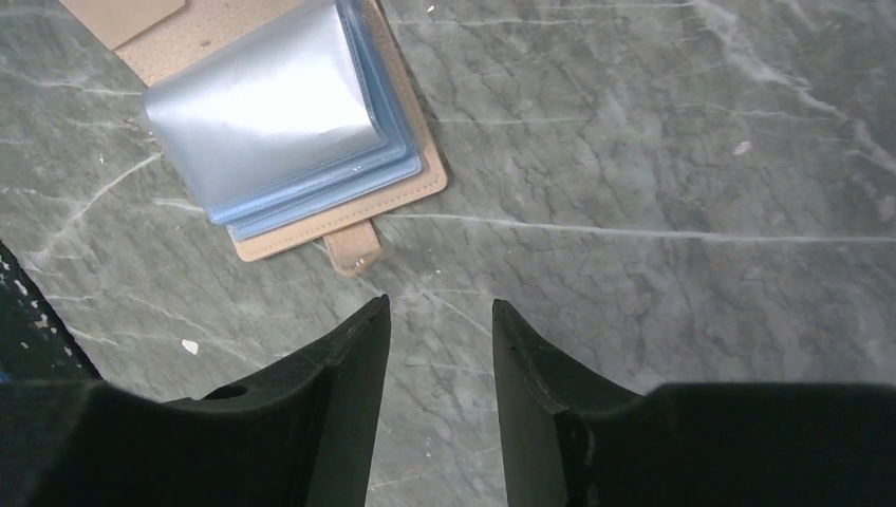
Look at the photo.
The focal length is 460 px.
Operator: Could you work out how far sideways the hand has to go to line up with the beige wallet?
a. 11.2 centimetres left b. 11.2 centimetres right
Robot: a
Operator: Robot, how far forward along the gripper's axis is the beige wallet from your fingertips?
a. 10.3 centimetres b. 4.9 centimetres c. 2.3 centimetres
Robot: a
